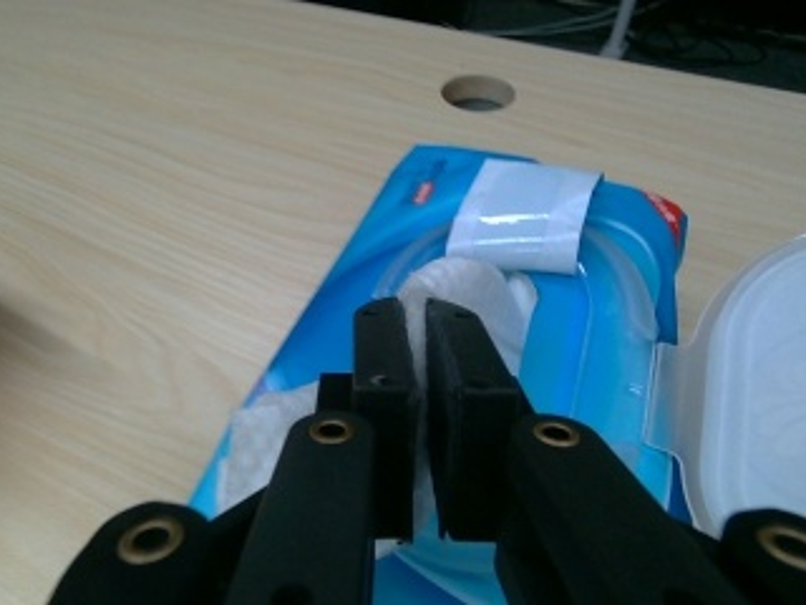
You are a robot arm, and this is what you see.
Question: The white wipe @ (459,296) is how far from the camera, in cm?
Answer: 11.2 cm

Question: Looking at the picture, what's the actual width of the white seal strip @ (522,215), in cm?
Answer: 3.6 cm

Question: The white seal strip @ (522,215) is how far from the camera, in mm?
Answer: 161 mm

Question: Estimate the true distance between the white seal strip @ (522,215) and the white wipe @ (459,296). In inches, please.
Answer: 2.4 in

